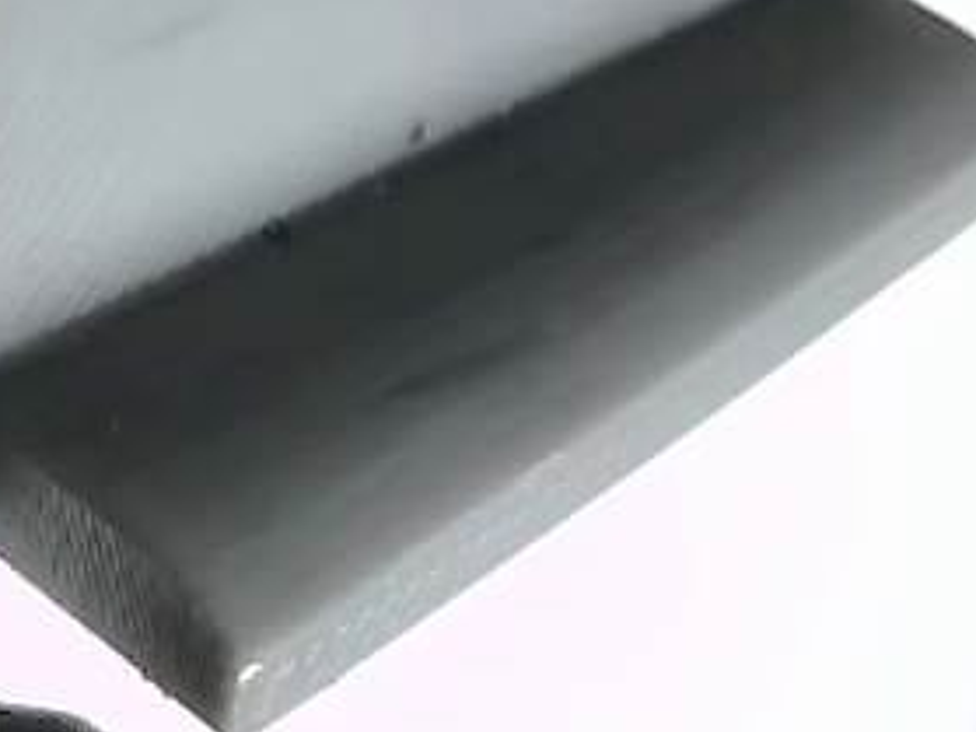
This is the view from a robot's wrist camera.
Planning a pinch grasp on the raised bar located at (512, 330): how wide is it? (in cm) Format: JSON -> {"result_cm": 2.3}
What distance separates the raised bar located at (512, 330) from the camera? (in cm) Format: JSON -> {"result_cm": 13.1}
